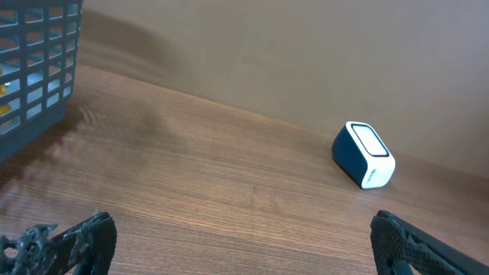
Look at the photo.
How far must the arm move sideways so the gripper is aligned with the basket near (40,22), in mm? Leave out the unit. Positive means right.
-214
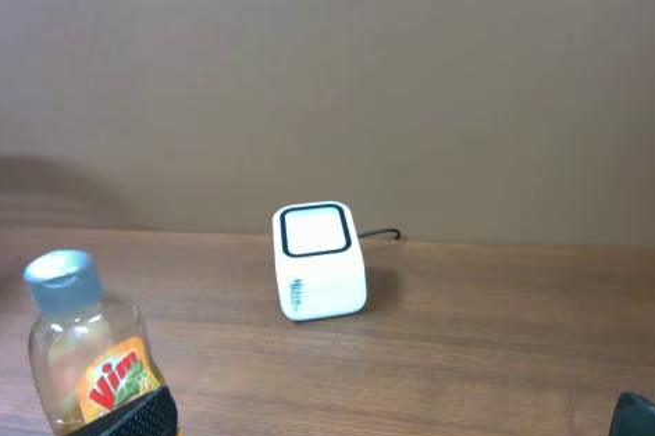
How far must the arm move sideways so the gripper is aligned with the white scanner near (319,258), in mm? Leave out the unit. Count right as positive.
-79
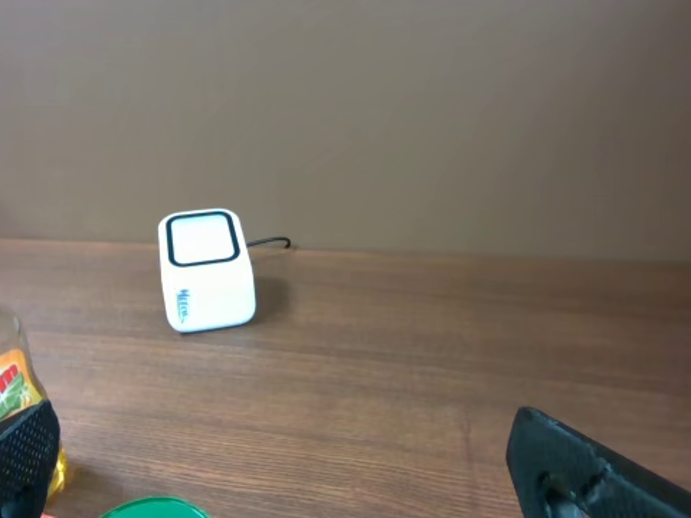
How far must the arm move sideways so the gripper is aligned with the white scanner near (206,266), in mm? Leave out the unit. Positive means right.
-79
